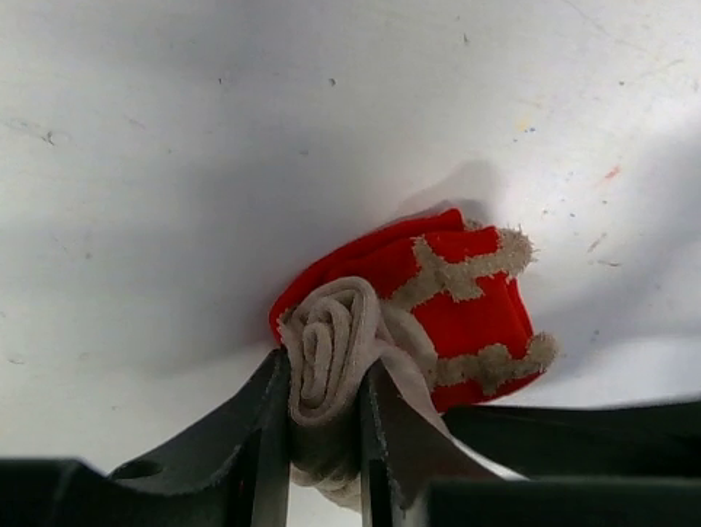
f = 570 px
(1) What's the camera depth reading for the spot at <7, 353> (centimetres)?
Solution: 13.0 centimeters
(2) Looking at this photo, what's the depth of the spot at <230, 265> (centimetres)?
Solution: 14.3 centimeters
(3) Please tell me the depth of the spot at <636, 433> as seen from the camera. (in centimetres)
Solution: 15.1 centimeters
(4) Who's closer to the camera, the spot at <253, 144> or the spot at <560, 427>?
Solution: The spot at <253, 144>
(5) Going by depth from the camera, is the spot at <86, 284> the nearer one relative to the spot at <438, 287>?
Solution: Yes
